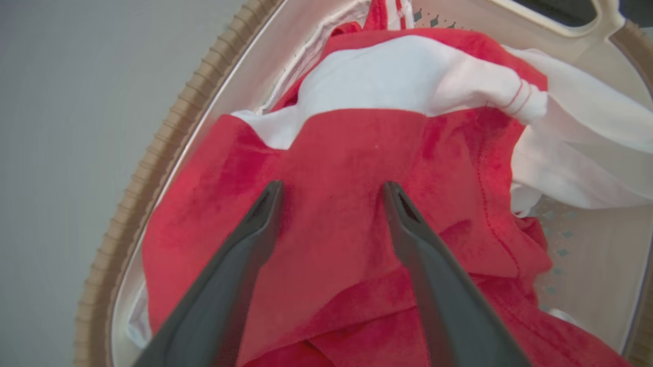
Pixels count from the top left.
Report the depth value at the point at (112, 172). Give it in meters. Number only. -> 0.211
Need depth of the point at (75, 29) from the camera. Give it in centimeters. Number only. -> 22.3
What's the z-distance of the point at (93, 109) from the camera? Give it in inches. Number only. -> 8.8
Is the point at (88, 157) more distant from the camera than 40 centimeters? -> no
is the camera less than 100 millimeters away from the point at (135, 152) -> no
